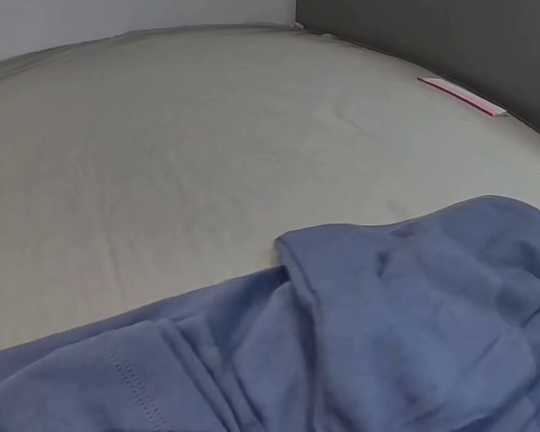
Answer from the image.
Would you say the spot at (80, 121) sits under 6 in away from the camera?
No.
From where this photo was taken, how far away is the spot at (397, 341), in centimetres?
Roughly 13.4 cm.
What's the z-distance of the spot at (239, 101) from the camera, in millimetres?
Estimated at 412 mm.
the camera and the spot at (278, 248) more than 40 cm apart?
No.
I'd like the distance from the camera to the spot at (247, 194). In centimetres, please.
Estimated at 24.5 cm.
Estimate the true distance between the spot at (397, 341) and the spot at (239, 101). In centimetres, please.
35.4 cm
